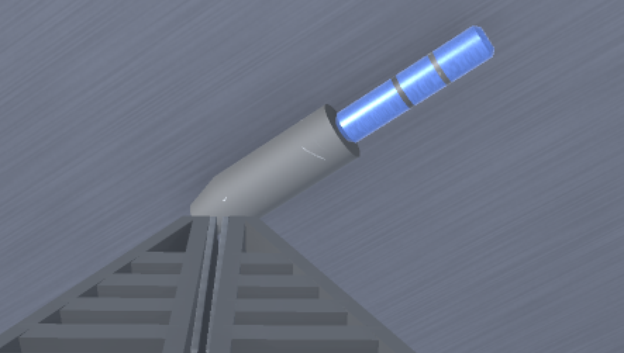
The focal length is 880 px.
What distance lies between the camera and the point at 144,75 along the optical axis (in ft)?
0.518

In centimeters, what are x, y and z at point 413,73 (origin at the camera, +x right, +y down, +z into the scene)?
(1.7, -1.8, 15.1)

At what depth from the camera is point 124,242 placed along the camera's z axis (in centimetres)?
17.6

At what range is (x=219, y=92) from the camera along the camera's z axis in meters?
0.160

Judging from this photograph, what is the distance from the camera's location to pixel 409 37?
15.6 centimetres

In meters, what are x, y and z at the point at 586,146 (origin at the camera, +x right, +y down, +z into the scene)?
(0.052, -0.006, 0.168)

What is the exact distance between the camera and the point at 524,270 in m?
0.183

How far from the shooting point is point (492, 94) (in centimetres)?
16.2

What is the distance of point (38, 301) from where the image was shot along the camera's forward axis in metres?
0.183

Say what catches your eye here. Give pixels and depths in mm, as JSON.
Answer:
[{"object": "plug", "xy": [333, 135], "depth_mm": 153}]

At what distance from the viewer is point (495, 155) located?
168 millimetres
